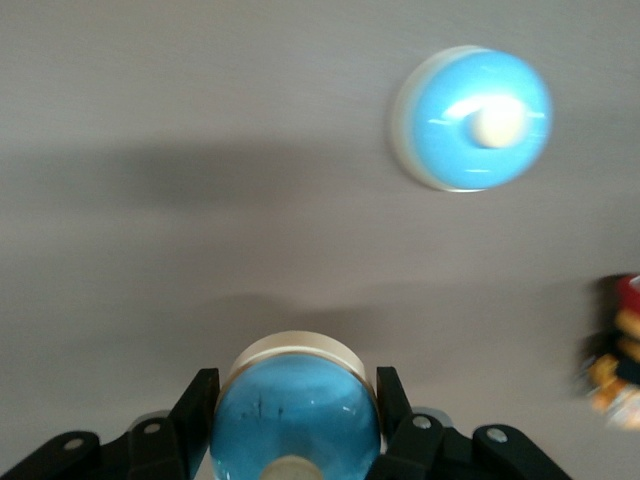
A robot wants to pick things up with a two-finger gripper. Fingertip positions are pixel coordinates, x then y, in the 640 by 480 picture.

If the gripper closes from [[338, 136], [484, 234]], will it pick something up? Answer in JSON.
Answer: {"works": false, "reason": "slips"}

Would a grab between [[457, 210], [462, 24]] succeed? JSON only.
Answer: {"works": true}

